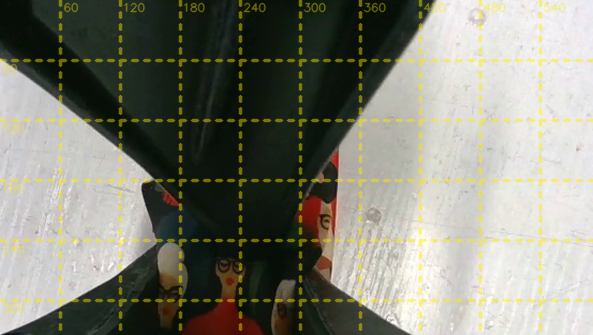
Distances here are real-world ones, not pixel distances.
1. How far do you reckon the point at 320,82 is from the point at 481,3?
0.121 metres
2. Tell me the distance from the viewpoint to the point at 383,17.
0.065 metres
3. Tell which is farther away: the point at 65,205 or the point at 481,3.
the point at 481,3
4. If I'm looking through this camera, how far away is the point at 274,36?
0.070 metres
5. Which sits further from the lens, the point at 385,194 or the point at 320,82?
the point at 385,194
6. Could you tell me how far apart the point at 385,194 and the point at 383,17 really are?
0.105 metres
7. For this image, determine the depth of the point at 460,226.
0.166 metres
